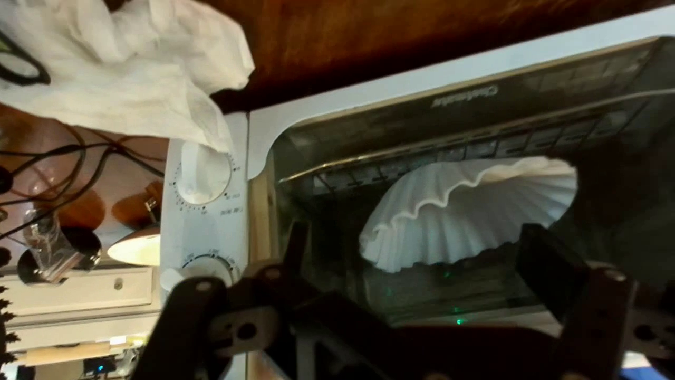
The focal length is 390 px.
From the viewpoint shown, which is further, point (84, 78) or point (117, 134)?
point (117, 134)

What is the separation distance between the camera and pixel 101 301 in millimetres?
1483

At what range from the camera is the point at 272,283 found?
4.29 inches

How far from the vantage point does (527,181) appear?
292mm

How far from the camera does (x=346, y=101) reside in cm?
25.8

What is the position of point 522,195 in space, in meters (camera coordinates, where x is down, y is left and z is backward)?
(0.003, -0.143, -0.305)

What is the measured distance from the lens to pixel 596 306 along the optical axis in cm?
9.2

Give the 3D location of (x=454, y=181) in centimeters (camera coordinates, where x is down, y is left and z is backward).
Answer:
(-0.6, -7.0, -24.0)

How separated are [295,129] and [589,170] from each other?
0.29 meters

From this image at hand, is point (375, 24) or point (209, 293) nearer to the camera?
point (209, 293)

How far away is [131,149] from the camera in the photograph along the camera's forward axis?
0.35 meters

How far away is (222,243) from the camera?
0.24 metres

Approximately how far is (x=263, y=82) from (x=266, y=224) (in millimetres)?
104

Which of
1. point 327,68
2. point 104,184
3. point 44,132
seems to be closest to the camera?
point 327,68

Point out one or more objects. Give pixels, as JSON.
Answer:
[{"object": "pleated white bowl", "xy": [464, 210]}]

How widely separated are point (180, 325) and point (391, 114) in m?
0.22

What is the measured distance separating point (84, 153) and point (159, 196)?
0.12 meters

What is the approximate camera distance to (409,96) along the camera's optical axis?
25.2cm
